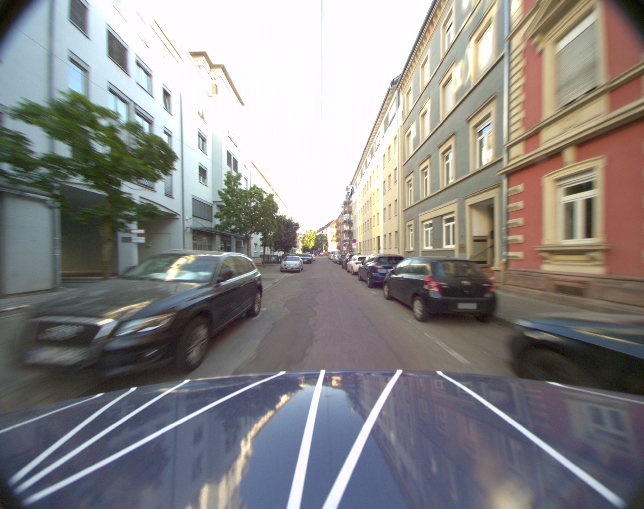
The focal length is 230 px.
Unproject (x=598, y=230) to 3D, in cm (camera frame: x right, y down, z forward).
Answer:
(630, -62, 519)

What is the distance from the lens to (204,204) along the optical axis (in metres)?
19.8

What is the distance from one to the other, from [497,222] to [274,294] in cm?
920

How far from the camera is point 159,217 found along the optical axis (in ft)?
22.7

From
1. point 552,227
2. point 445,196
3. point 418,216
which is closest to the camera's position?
point 552,227

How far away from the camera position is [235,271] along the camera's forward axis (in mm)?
4932

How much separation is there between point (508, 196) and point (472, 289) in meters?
5.38

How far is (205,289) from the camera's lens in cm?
391

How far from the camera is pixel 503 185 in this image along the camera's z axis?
8.05m

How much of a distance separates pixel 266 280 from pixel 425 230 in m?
10.8

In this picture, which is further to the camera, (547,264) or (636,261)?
(547,264)

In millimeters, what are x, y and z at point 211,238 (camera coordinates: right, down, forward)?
(-10615, -1697, 21408)

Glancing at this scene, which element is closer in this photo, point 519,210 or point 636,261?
point 636,261

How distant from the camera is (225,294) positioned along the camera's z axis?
4144mm

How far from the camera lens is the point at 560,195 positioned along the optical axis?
617 centimetres

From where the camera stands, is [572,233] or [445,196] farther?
[445,196]

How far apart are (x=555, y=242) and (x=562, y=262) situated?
56 centimetres

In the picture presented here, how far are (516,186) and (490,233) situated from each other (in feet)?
9.91

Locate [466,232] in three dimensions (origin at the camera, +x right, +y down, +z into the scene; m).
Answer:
(6.43, -1.12, 10.16)

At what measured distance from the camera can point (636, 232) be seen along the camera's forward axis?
456cm

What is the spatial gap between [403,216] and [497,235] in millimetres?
10161

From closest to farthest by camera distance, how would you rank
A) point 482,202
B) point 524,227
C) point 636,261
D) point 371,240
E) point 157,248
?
1. point 636,261
2. point 524,227
3. point 482,202
4. point 157,248
5. point 371,240

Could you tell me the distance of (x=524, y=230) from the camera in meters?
7.09
